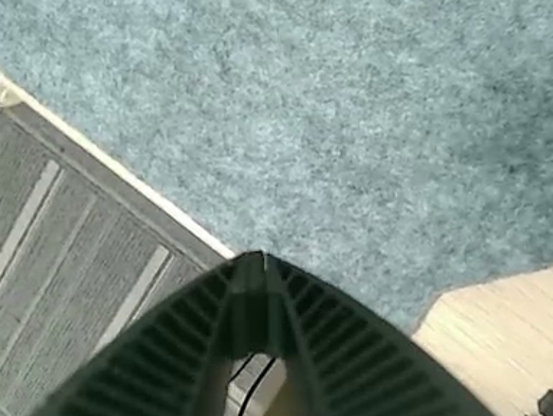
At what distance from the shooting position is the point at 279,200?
0.777 ft

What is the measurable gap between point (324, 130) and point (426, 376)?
0.14 m

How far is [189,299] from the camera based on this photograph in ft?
0.39

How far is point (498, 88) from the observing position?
0.20 metres

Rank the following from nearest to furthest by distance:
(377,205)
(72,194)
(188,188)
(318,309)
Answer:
(318,309) < (377,205) < (188,188) < (72,194)

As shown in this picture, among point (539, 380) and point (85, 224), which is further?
point (85, 224)

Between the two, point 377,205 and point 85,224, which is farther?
point 85,224

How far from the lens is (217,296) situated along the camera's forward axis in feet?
0.40

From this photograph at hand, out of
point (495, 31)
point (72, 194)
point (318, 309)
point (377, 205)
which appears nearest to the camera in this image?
point (318, 309)

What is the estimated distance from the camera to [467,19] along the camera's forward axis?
20.0cm

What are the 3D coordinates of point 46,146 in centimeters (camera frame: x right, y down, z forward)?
(-38.5, -10.4, 110.8)

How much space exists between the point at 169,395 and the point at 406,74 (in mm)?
147

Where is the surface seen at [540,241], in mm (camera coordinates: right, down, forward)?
(85, 11, 208)

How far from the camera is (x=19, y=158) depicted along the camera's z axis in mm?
1127

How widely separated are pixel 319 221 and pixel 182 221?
0.184 ft

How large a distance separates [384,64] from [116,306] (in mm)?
1012

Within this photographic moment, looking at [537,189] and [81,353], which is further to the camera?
[81,353]

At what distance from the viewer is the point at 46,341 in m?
1.20

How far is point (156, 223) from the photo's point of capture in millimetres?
1090

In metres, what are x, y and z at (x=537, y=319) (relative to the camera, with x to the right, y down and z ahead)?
(0.089, 0.038, 0.222)

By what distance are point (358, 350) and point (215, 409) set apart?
0.03 metres

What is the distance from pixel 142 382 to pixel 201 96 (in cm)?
15.4

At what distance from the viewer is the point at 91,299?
1160 mm
